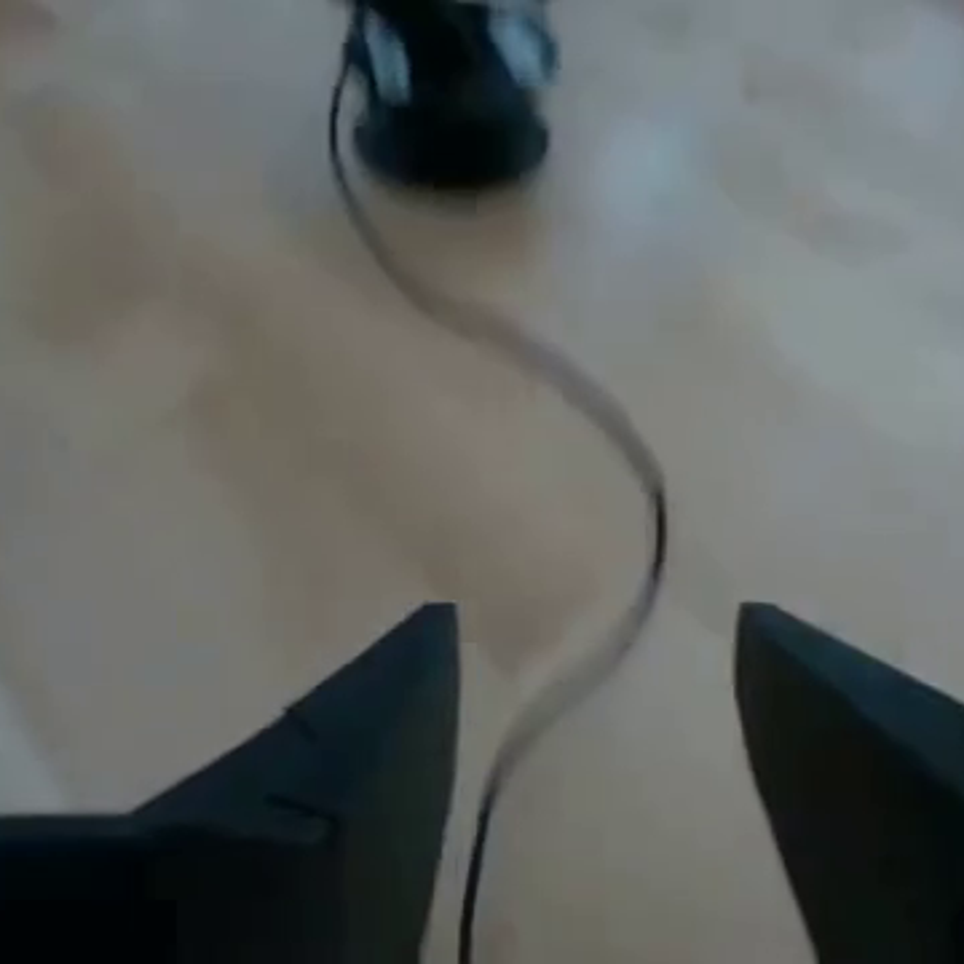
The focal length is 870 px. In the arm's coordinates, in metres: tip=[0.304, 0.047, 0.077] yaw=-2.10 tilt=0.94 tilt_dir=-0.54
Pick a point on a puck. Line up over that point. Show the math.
Puck: at (440, 95)
Spot straight below the gripper: (571, 799)
Error right in the image ≈ -0.038 m
Error up in the image ≈ 0.203 m
Image right, in the arm's axes = (cos(yaw), sin(yaw)) = (cos(-2.10), sin(-2.10)) = (-0.505, -0.863)
Image up, in the arm's axes = (-sin(yaw), cos(yaw)) = (0.863, -0.505)
Move = error right · image right + error up · image up = -0.038 · (-0.505, -0.863) + 0.203 · (0.863, -0.505) = (0.194, -0.070) m
Goal = tip + move = (0.304, 0.047) + (0.194, -0.070) = (0.498, -0.023) m
Length of the move = √(0.194² + (-0.070)²) = 0.206 m
Lined up before the move (within 0.02 m)? 0.206 ≥ 0.02, so no
